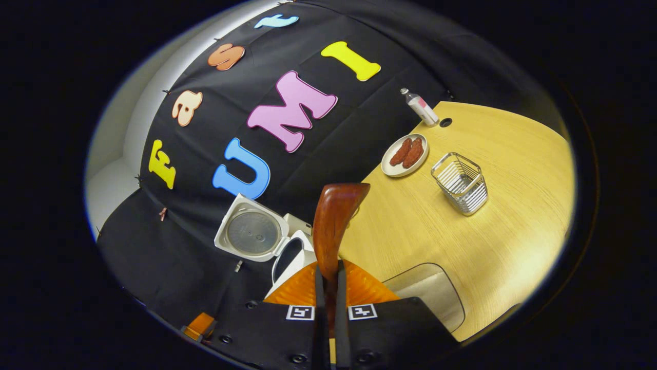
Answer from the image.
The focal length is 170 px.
Operator: Which one is farther, camera-wise: the pale container at (252, 232) or point (211, 130)?
Robot: point (211, 130)
Operator: Which one is farther, camera-wise: point (274, 192) or the little bottle at (420, 107)?
Robot: point (274, 192)
Operator: Which one is farther, camera-wise: point (334, 236) or point (387, 86)?
Robot: point (387, 86)
Operator: Which one is farther, camera-wise: point (325, 90) or point (239, 229)?
Robot: point (325, 90)
Operator: Camera distance of point (370, 70)?
Robot: 557mm
Operator: Report the point-to-point distance between the pale container at (252, 232) and the little bottle at (420, 107).
Robot: 753mm
Operator: Estimate the distance that separates point (239, 229) and point (211, 130).
Robot: 613mm
Operator: How far are point (274, 192) and point (334, 236) from each other?
Robot: 787mm
